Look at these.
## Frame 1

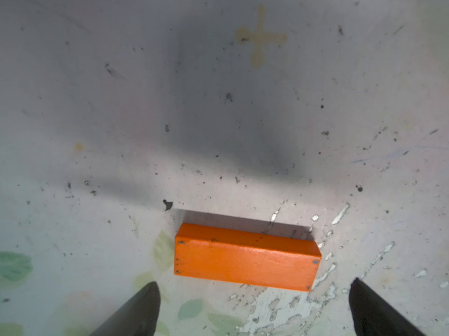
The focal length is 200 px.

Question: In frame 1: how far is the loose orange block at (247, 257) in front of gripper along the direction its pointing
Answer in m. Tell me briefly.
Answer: I'd say 0.024 meters.

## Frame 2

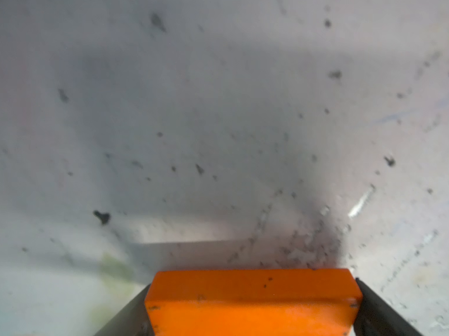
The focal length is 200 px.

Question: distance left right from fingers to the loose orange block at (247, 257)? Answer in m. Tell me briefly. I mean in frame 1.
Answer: Roughly 0.004 meters to the left.

